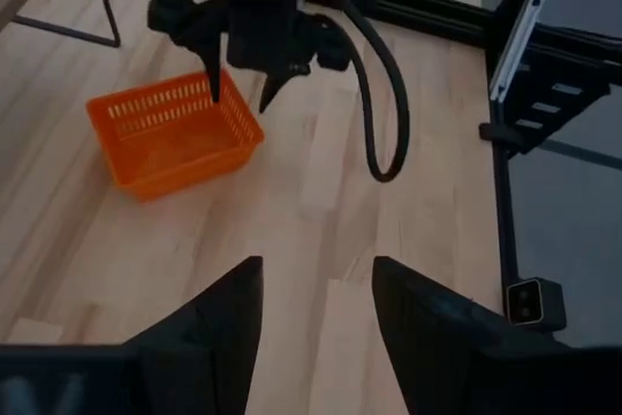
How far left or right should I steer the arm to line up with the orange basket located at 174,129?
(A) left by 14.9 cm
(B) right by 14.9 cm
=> A
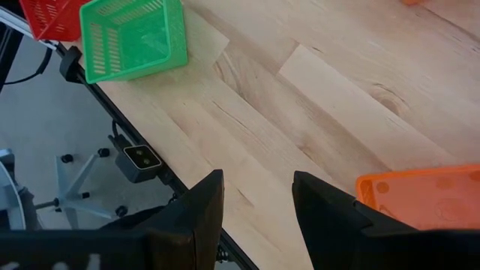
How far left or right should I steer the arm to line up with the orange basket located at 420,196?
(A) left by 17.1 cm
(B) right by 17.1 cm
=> B
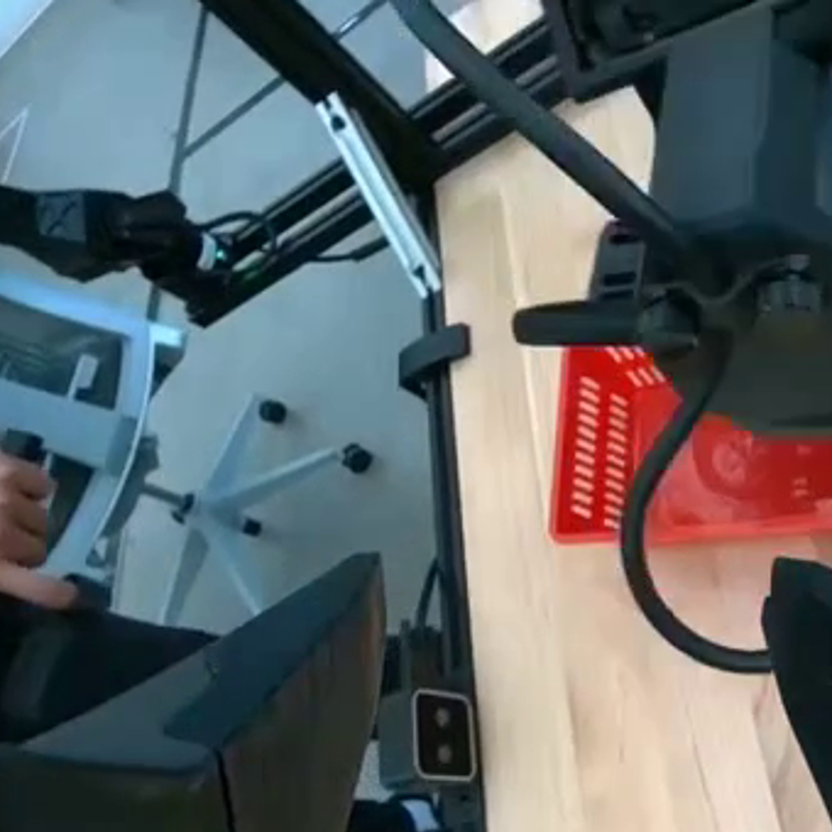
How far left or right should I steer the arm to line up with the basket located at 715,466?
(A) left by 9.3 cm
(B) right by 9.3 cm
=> B
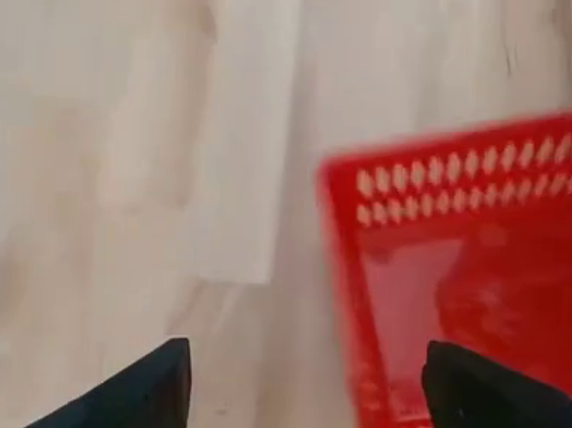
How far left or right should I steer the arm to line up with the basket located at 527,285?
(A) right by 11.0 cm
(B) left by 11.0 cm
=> A
